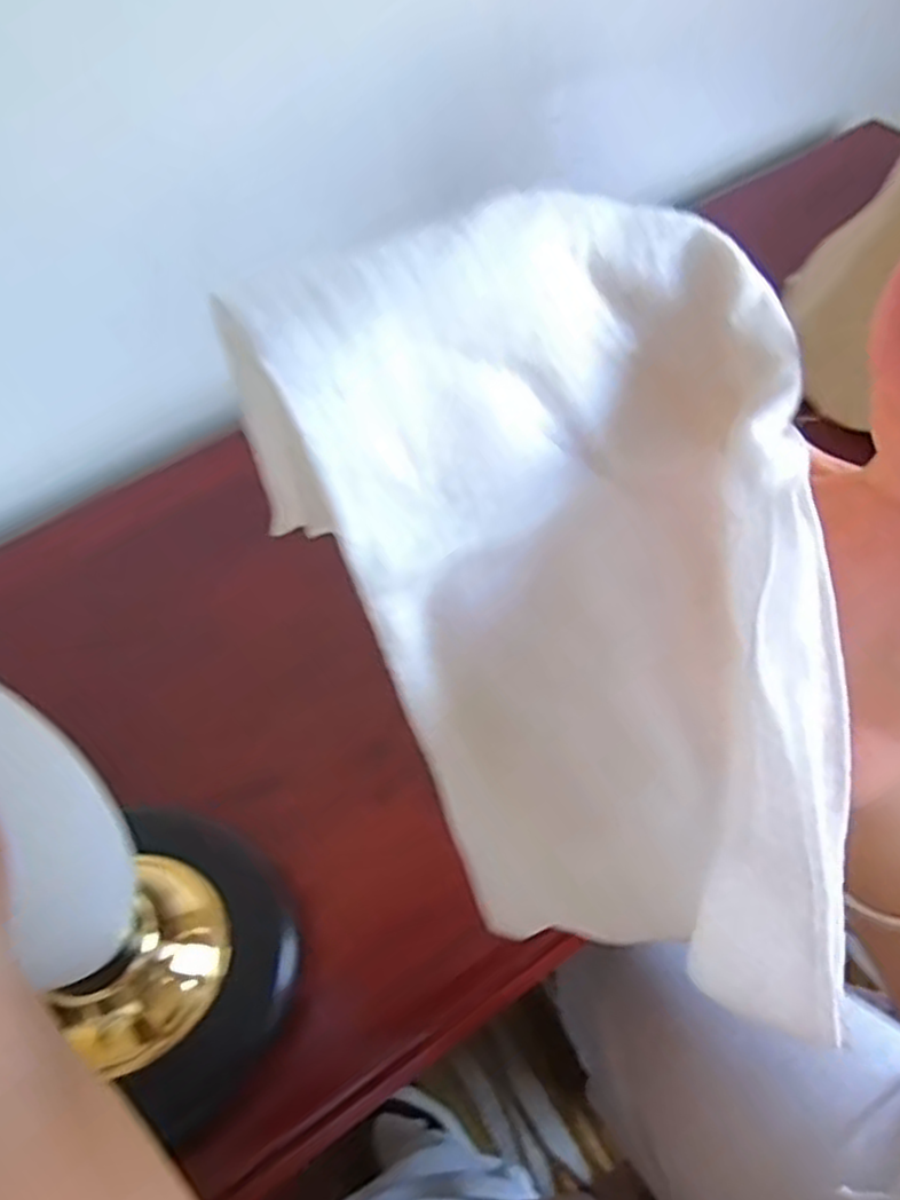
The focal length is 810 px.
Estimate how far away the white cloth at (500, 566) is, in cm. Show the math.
Edge pixels: (531, 193), (767, 1027)
True size ≈ 17.8 cm
Size in pixels = √((767 - 531)² + (1027 - 193)²) = 867 px
Distance from the camera = focal length · true size / size in pixels = 810 · 17.8 / 867 = 16.6 cm
